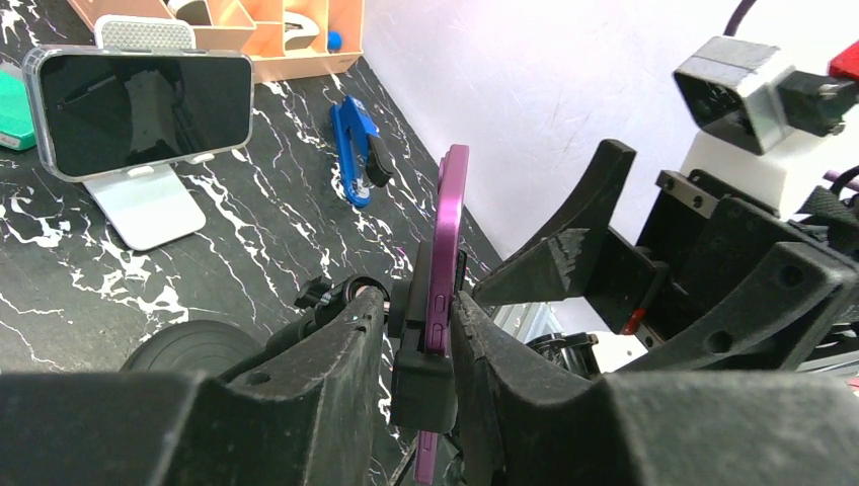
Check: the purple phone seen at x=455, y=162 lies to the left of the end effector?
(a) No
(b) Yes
a
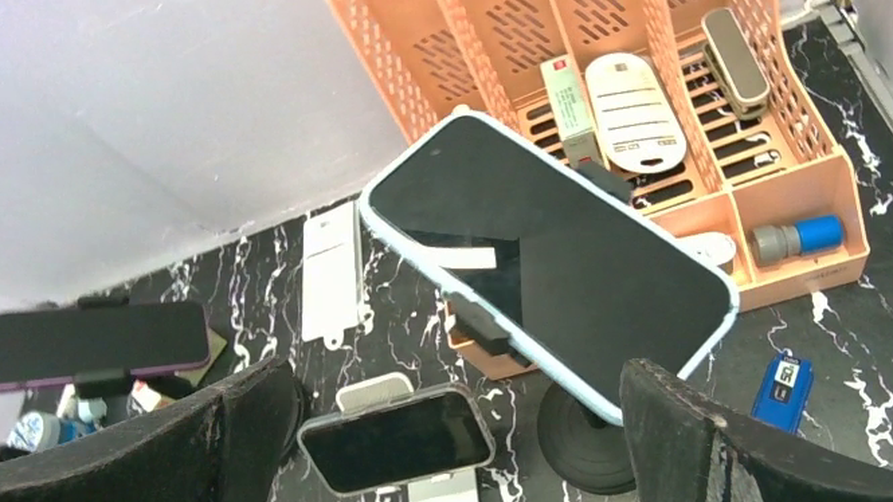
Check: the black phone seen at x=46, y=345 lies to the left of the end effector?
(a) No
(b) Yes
b
